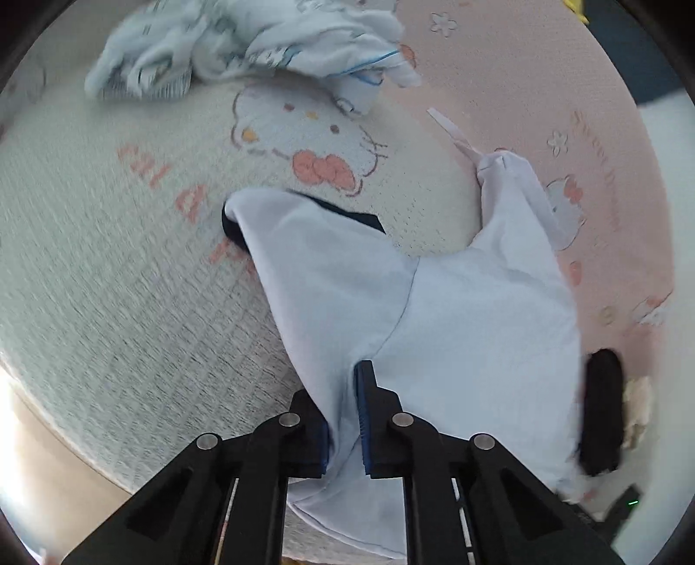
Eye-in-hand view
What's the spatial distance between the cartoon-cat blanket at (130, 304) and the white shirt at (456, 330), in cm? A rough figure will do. Straight line: 18 cm.
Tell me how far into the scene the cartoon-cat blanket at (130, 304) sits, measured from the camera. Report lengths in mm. About 91 mm.
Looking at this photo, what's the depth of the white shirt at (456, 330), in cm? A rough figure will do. 16 cm from the camera.
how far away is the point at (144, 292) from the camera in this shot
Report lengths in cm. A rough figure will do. The depth is 10 cm.
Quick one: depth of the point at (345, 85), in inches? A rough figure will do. Around 7 in.
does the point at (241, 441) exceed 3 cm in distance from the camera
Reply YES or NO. YES
